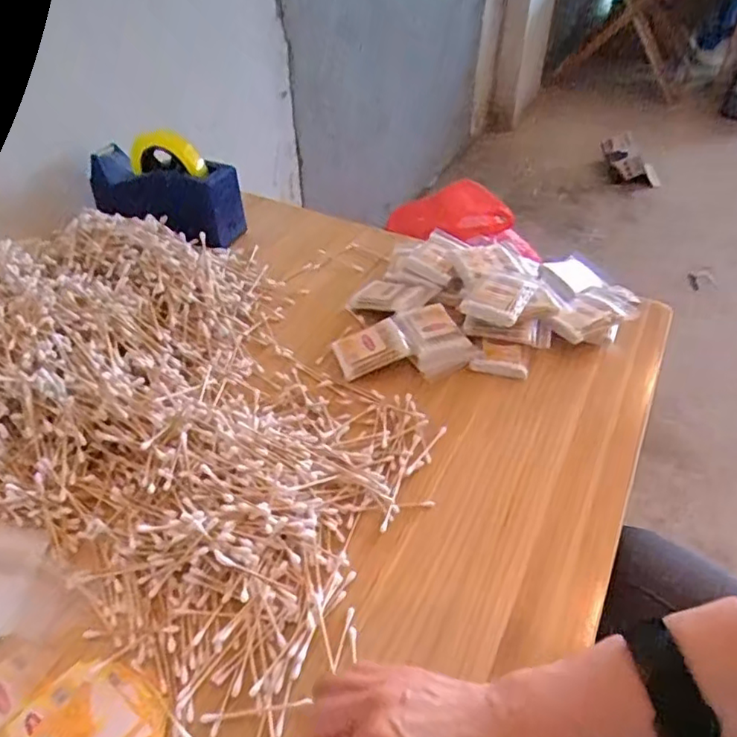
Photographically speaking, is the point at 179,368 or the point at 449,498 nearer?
the point at 449,498

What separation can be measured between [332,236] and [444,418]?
1.186ft

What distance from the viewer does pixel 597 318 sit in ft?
2.21

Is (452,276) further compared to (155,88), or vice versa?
(155,88)

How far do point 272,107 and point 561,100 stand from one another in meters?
0.94

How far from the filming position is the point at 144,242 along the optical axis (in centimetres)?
67.6

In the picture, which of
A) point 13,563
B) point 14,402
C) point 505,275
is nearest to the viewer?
point 13,563

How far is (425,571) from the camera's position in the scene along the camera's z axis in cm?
47.9

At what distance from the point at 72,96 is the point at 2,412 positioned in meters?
1.12

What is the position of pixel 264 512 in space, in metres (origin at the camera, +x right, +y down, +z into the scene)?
(-0.082, 0.114, 0.465)

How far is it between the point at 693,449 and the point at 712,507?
0.433 feet

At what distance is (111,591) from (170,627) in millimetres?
63

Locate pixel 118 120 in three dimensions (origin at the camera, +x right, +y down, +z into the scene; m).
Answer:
(-0.596, -0.591, 1.408)

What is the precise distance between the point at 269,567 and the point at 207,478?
0.307ft

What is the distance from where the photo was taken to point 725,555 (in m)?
1.10

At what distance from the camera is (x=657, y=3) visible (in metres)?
2.11

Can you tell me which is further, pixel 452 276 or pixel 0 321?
pixel 452 276

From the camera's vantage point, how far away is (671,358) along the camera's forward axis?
1.39m

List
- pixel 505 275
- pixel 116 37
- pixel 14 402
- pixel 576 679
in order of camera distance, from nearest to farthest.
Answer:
pixel 576 679, pixel 14 402, pixel 505 275, pixel 116 37

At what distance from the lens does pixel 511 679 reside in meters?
0.34

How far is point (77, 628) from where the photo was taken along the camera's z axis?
437 millimetres

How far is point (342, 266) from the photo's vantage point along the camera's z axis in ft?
2.65

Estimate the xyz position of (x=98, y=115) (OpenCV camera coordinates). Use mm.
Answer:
(-636, -596, 1391)
